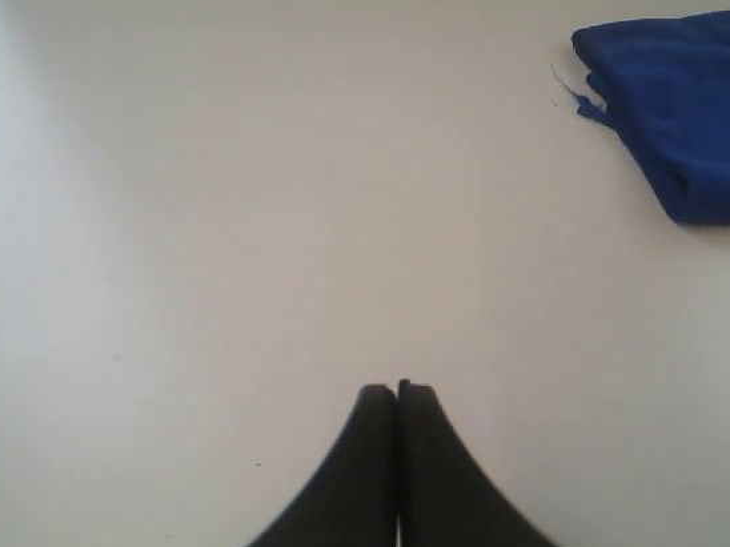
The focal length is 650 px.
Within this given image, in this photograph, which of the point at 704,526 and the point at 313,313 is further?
the point at 313,313

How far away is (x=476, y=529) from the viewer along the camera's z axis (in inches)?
2.87

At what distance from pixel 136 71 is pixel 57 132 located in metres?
0.076

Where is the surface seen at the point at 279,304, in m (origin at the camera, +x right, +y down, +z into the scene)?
(-0.038, 0.014, 0.294)

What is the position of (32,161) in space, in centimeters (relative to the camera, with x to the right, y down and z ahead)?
(-18.5, -6.3, 37.4)

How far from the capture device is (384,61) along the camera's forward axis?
0.437 m

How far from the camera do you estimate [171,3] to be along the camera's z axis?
1.681 feet

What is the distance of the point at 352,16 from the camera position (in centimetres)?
48.4

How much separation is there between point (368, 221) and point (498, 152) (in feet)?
0.295

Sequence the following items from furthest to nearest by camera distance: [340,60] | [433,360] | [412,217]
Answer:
[340,60], [412,217], [433,360]

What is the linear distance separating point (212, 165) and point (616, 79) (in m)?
0.239

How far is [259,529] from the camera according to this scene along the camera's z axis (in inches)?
8.93

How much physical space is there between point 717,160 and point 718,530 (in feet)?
0.615

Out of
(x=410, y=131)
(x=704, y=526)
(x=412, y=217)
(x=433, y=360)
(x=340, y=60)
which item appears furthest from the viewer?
(x=340, y=60)

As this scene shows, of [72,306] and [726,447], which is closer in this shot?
[726,447]

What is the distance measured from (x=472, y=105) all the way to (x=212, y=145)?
6.14 inches

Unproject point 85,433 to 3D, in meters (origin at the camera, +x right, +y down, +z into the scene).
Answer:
(-0.105, 0.060, 0.256)

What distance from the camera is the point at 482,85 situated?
0.409 m

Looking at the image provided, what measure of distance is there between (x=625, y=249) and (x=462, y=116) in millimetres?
133

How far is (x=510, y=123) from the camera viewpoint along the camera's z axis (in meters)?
0.379

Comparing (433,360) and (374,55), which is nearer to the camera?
(433,360)

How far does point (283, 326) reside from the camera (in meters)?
0.285

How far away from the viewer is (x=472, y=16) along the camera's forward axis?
473 mm
